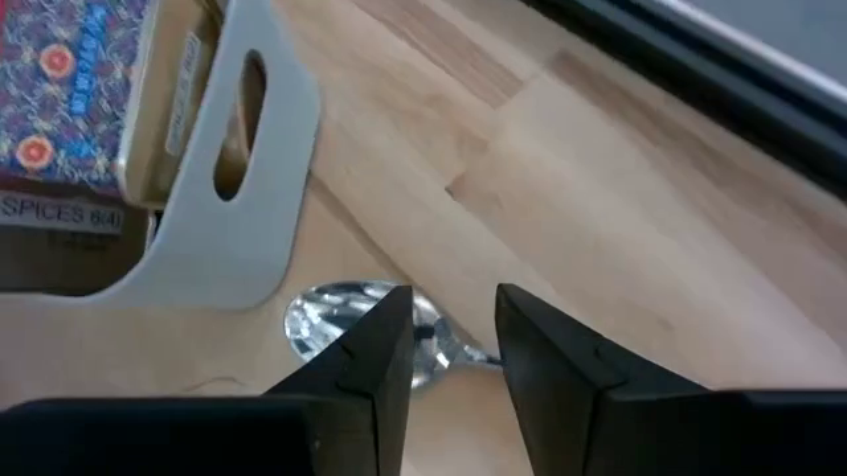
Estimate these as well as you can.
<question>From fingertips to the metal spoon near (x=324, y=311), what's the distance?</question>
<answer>2.9 inches</answer>
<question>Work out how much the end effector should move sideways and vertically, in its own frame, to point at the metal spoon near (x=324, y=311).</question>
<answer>1.9 inches left / 1.1 inches down</answer>
